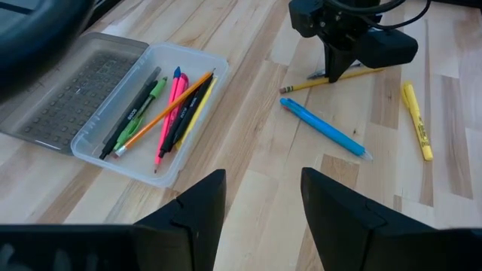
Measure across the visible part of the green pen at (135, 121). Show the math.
True size ≈ 13.2 cm
Edges: (116, 150), (166, 79)
Size in the image = √((166 − 116)² + (150 − 79)²) = 87 px
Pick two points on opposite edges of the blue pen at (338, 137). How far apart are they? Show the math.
True size ≈ 14.7 cm
Edges: (281, 99), (371, 159)
Size in the image = √((371 − 281)² + (159 − 99)²) = 108 px
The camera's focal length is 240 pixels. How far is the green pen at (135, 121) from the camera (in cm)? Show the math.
Depth = focal length × true size ÷ size in the image = 240 × 13.2 ÷ 87 = 36.4 cm
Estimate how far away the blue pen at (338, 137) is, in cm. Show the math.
Depth = focal length × true size ÷ size in the image = 240 × 14.7 ÷ 108 = 32.7 cm
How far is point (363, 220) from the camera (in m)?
0.06
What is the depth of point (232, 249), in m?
0.26
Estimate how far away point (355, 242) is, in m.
0.06
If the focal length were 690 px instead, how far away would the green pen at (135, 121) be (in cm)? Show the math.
Depth = focal length × true size ÷ size in the image = 690 × 13.2 ÷ 87 = 104.7 cm
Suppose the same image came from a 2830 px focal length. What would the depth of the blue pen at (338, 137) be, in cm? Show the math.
Depth = focal length × true size ÷ size in the image = 2830 × 14.7 ÷ 108 = 385.2 cm
